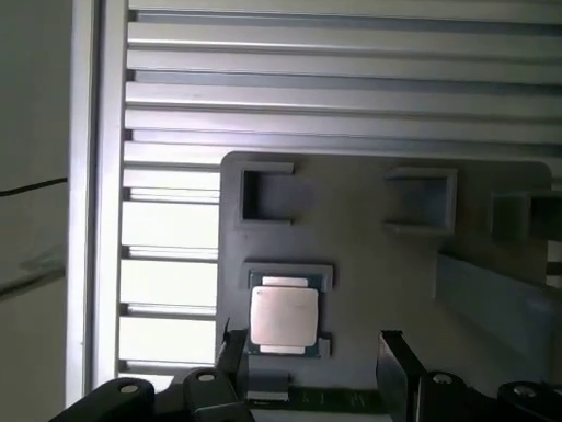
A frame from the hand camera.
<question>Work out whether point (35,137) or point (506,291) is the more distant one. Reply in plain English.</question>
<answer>Point (35,137).</answer>
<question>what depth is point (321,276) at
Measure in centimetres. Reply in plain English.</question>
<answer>About 27.5 cm.</answer>
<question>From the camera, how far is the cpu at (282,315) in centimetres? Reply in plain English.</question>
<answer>27.2 cm.</answer>
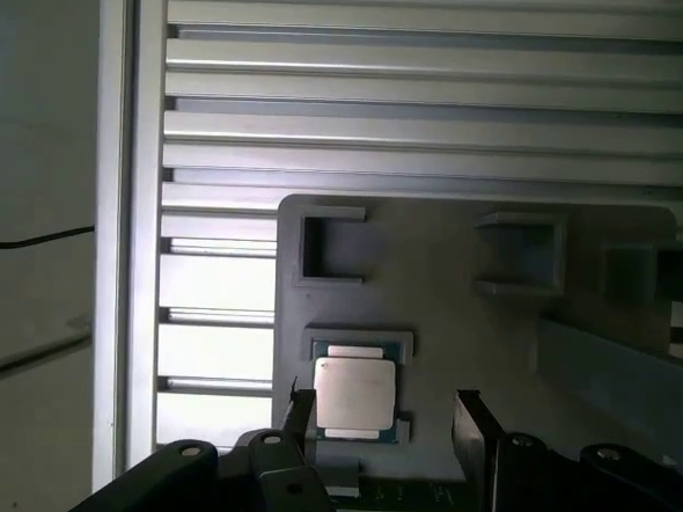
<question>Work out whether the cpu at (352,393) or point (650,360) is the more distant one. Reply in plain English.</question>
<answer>The cpu at (352,393).</answer>
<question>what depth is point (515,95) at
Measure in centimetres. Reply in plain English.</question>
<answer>About 25.2 cm.</answer>
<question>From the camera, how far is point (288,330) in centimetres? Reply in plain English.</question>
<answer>25.0 cm.</answer>
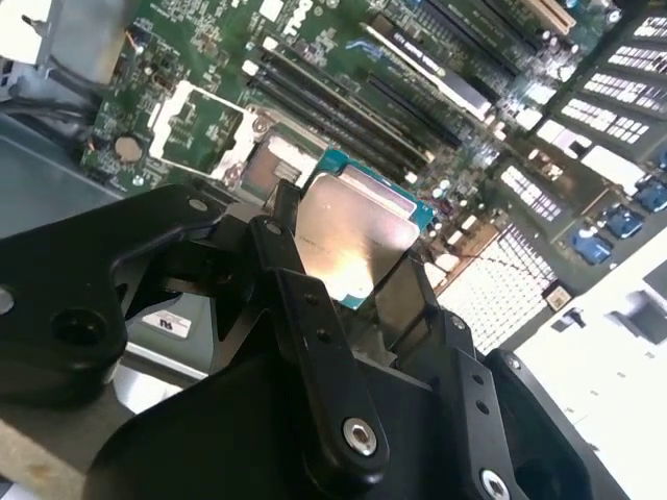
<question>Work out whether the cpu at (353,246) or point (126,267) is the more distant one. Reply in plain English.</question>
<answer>The cpu at (353,246).</answer>
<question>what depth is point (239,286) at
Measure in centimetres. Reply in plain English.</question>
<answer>About 10.4 cm.</answer>
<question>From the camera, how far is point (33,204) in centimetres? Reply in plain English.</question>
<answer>28.5 cm.</answer>
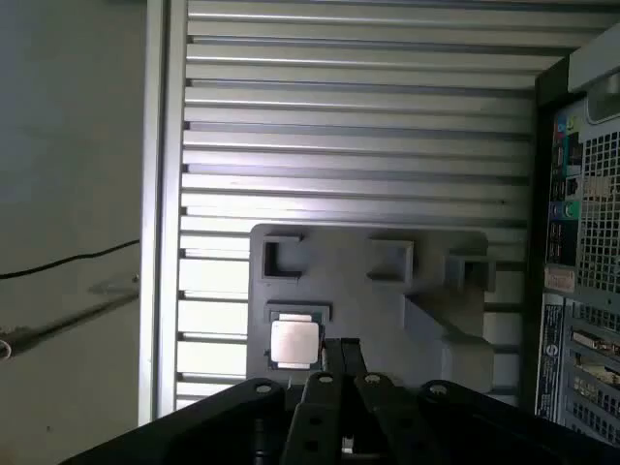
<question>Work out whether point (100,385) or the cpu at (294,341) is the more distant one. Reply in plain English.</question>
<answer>Point (100,385).</answer>
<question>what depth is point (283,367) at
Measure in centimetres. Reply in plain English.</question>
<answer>About 34.5 cm.</answer>
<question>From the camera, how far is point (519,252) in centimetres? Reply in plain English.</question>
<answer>35.4 cm.</answer>
